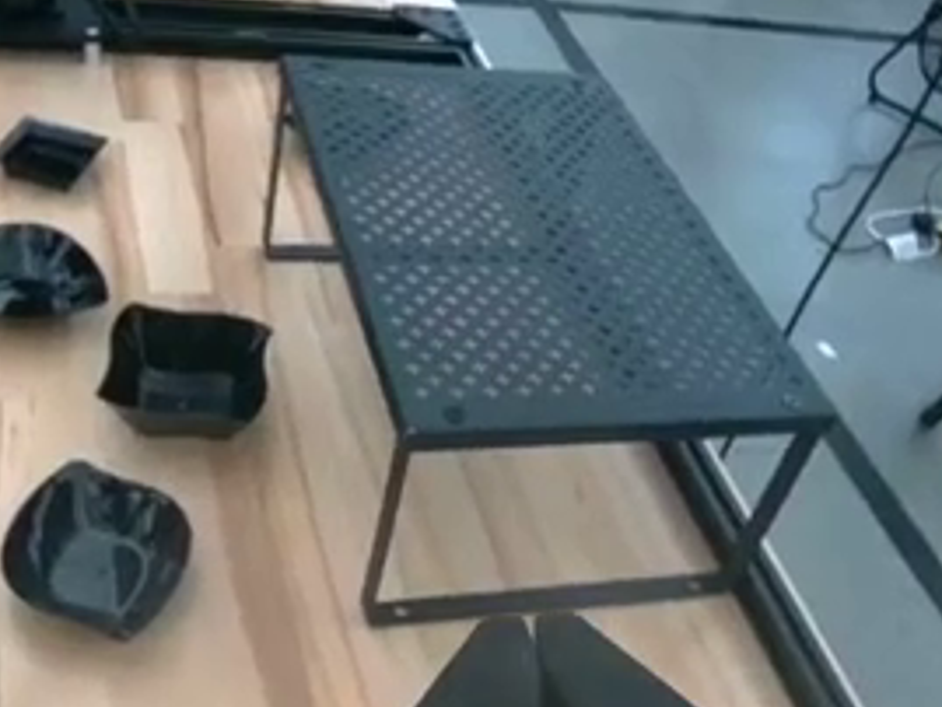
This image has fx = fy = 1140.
**left or right: which way should the small black plate at (96, 551) move to be centred horizontally in the shot?**
right

**Would the small black plate at (96, 551) turn out narrow enough for fingers spreading to 7 inches? (Y/N)**
Y

